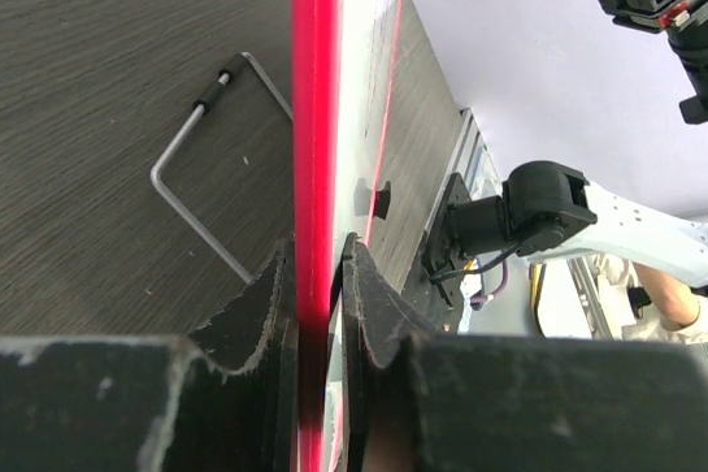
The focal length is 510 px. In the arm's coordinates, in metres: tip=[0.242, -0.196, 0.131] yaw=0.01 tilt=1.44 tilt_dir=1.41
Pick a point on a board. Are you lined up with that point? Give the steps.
Board: at (337, 69)
Spot straight below the gripper: (88, 313)
Gap right in the picture ≈ -0.066 m, ignoring height (the point only appears right of the landing spot because of the viewpoint)
Gap up in the picture ≈ -0.005 m, ignoring height (the point only appears above the landing spot because of the viewpoint)
Picture right, in the arm's axes = (cos(yaw), sin(yaw)) = (cos(0.01), sin(0.01)) = (1.000, 0.010)
Picture up, in the arm's axes = (-sin(yaw), cos(yaw)) = (-0.010, 1.000)
Move = gap right × picture right + gap up × picture up = -0.066 × (1.000, 0.010) + (-0.005) × (-0.010, 1.000) = (-0.066, -0.006) m
Goal = tip + move = (0.242, -0.196) + (-0.066, -0.006) = (0.176, -0.202) m
Length of the move = √((-0.066)² + (-0.006)²) = 0.066 m
Lined up (within 0.02 m)? 0.066 ≥ 0.02, so no
